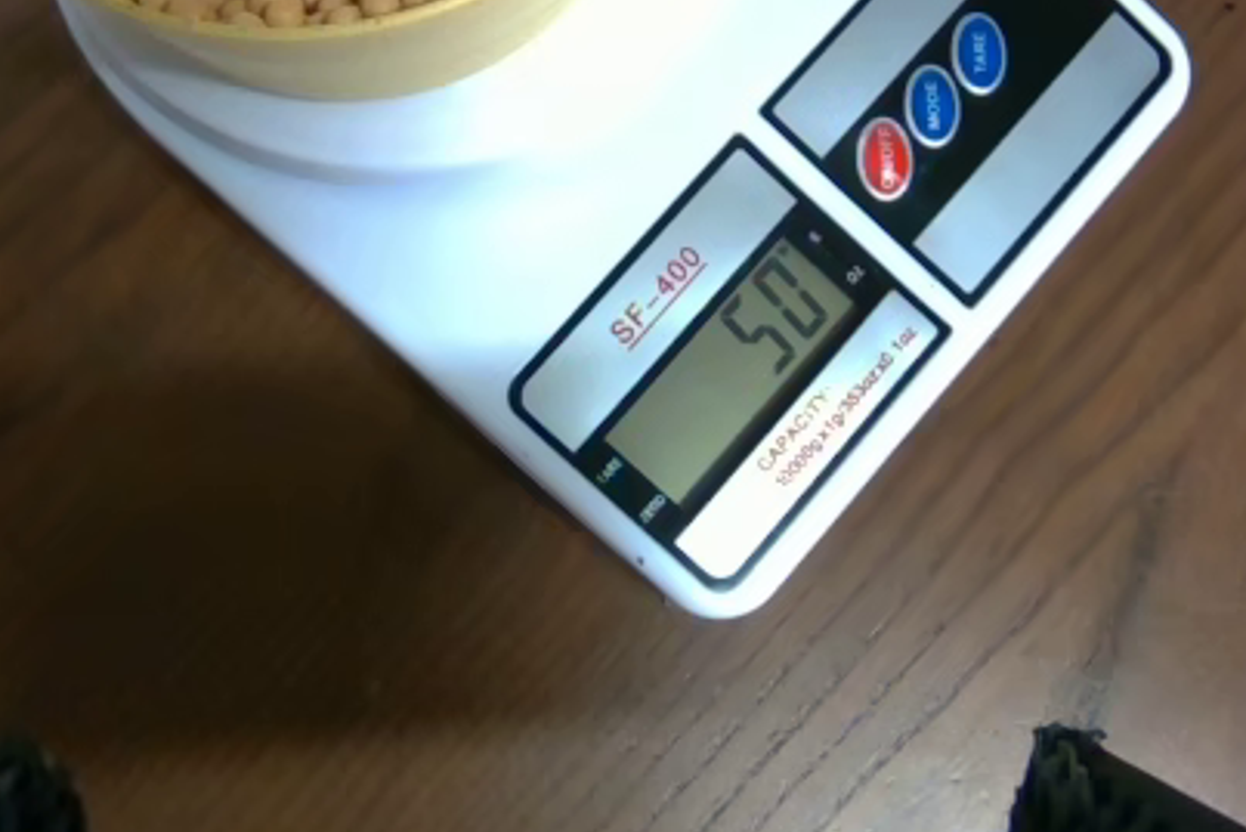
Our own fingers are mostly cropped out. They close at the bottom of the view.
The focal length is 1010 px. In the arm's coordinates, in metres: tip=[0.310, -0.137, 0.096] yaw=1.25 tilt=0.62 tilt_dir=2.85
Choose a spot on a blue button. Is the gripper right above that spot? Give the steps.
Blue button: pixel (981, 57)
Where the gripper would land: (555, 712)
Error right in the image ≈ 0.080 m
Error up in the image ≈ 0.124 m
Image right, in the arm's axes = (cos(yaw), sin(yaw)) = (cos(1.25), sin(1.25)) = (0.315, 0.949)
Image up, in the arm's axes = (-sin(yaw), cos(yaw)) = (-0.949, 0.315)
Move = error right × image right + error up × image up = 0.080 × (0.315, 0.949) + 0.124 × (-0.949, 0.315) = (-0.092, 0.115) m
Target = tip + move = (0.310, -0.137) + (-0.092, 0.115) = (0.218, -0.022) m
Distance to move = √((-0.092)² + 0.115²) = 0.147 m
Lined up (within 0.02 m)? 0.147 ≥ 0.02, so no
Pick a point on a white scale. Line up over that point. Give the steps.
White scale: pixel (691, 239)
Where the gripper would land: (555, 712)
Error right in the image ≈ 0.023 m
Error up in the image ≈ 0.085 m
Image right, in the arm's axes = (cos(yaw), sin(yaw)) = (cos(1.25), sin(1.25)) = (0.315, 0.949)
Image up, in the arm's axes = (-sin(yaw), cos(yaw)) = (-0.949, 0.315)
Move = error right × image right + error up × image up = 0.023 × (0.315, 0.949) + 0.085 × (-0.949, 0.315) = (-0.073, 0.049) m
Target = tip + move = (0.310, -0.137) + (-0.073, 0.049) = (0.237, -0.088) m
Distance to move = √((-0.073)² + 0.049²) = 0.088 m
Lined up before the move (within 0.02 m)? 0.088 ≥ 0.02, so no
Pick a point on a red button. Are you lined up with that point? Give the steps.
Red button: pixel (885, 140)
Where the gripper would land: (555, 712)
Error right in the image ≈ 0.061 m
Error up in the image ≈ 0.106 m
Image right, in the arm's axes = (cos(yaw), sin(yaw)) = (cos(1.25), sin(1.25)) = (0.315, 0.949)
Image up, in the arm's axes = (-sin(yaw), cos(yaw)) = (-0.949, 0.315)
Move = error right × image right + error up × image up = 0.061 × (0.315, 0.949) + 0.106 × (-0.949, 0.315) = (-0.081, 0.091) m
Target = tip + move = (0.310, -0.137) + (-0.081, 0.091) = (0.229, -0.046) m
Distance to move = √((-0.081)² + 0.091²) = 0.122 m
Lined up (within 0.02 m)? 0.122 ≥ 0.02, so no
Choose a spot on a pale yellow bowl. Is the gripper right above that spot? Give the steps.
Pale yellow bowl: pixel (391, 57)
Where the gripper would land: (555, 712)
Error right in the image ≈ -0.026 m
Error up in the image ≈ 0.099 m
Image right, in the arm's axes = (cos(yaw), sin(yaw)) = (cos(1.25), sin(1.25)) = (0.315, 0.949)
Image up, in the arm's axes = (-sin(yaw), cos(yaw)) = (-0.949, 0.315)
Move = error right × image right + error up × image up = -0.026 × (0.315, 0.949) + 0.099 × (-0.949, 0.315) = (-0.102, 0.007) m
Target = tip + move = (0.310, -0.137) + (-0.102, 0.007) = (0.208, -0.130) m
Distance to move = √((-0.102)² + 0.007²) = 0.102 m
Lined up (within 0.02 m)? 0.102 ≥ 0.02, so no
